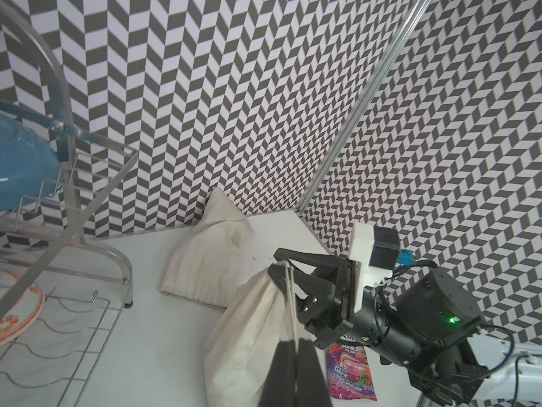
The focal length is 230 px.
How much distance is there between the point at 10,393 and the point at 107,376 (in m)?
0.112

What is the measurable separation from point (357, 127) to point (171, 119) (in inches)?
23.86

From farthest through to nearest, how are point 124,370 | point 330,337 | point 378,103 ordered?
point 378,103, point 124,370, point 330,337

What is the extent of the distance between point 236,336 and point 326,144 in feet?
2.310

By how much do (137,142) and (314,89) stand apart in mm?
457

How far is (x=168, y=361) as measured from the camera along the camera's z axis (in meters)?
0.418

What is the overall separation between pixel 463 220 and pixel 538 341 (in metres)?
0.314

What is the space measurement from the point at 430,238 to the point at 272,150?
535 mm

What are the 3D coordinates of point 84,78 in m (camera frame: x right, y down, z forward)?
(-0.285, -0.178, 0.363)

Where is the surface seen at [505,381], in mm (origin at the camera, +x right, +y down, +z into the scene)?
(268, 190, 242)

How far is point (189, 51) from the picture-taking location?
0.412m

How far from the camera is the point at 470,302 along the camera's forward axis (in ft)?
0.787

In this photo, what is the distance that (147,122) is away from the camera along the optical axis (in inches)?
17.76

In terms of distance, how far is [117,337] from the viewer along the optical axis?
1.350ft

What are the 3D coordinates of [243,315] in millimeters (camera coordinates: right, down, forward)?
(-33, 132, 281)

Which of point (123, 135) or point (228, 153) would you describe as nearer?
point (123, 135)

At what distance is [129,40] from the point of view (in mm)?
362

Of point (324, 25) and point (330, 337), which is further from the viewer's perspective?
point (324, 25)

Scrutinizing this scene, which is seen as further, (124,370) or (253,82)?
(253,82)

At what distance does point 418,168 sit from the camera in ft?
2.231

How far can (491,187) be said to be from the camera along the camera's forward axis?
57.0cm

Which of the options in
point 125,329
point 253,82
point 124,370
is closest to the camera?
point 124,370

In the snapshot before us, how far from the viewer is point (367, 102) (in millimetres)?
757
